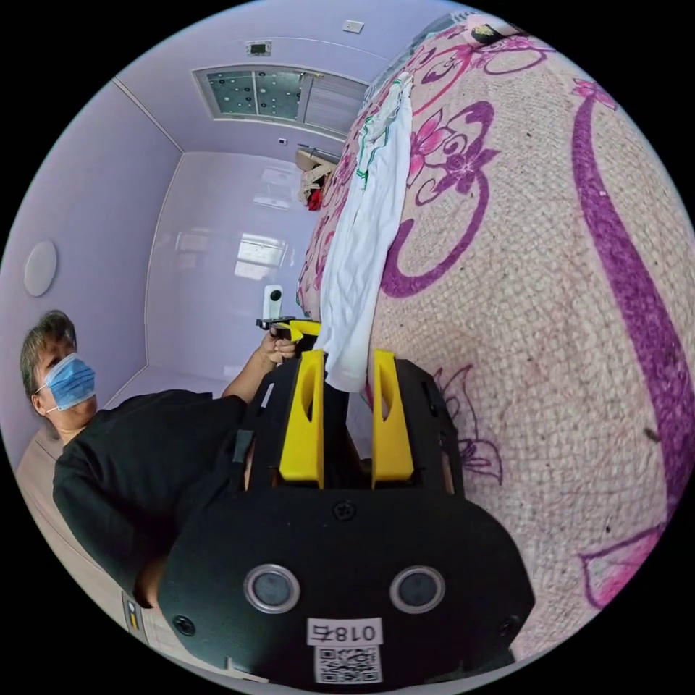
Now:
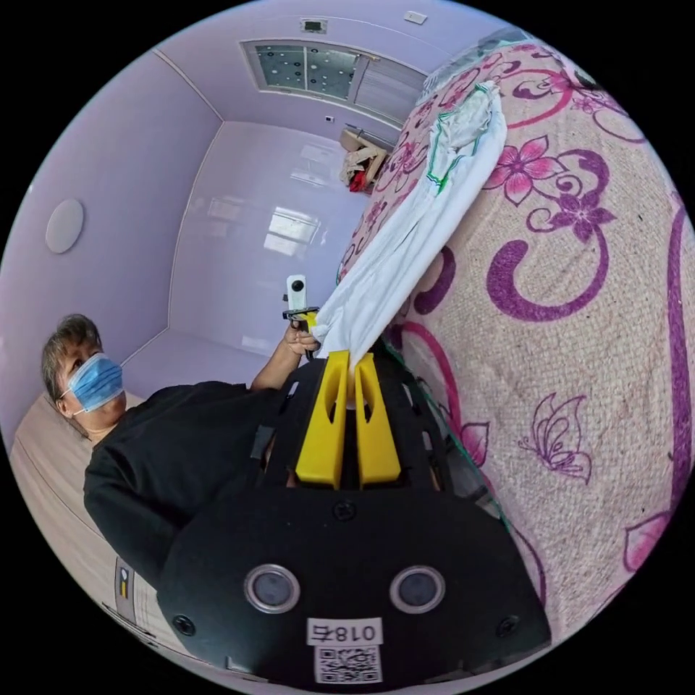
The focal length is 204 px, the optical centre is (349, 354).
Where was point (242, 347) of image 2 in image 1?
[224, 377]
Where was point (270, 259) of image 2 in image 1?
[241, 286]
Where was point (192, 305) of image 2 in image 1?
[170, 339]
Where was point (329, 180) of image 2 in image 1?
[291, 202]
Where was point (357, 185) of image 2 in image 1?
[315, 203]
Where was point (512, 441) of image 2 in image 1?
hidden
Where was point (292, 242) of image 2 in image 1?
[262, 267]
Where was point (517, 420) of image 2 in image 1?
hidden
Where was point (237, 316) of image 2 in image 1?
[214, 346]
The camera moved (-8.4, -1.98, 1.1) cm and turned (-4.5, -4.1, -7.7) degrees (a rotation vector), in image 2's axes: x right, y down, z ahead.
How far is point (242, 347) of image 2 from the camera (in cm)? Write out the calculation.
Match in image 1: (224, 377)
Lens distortion: too large to triangulate
Depth ≈ 279.2 cm
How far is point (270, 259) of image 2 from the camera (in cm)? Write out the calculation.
Match in image 1: (241, 286)
Lens distortion: too large to triangulate
Depth ≈ 227.8 cm
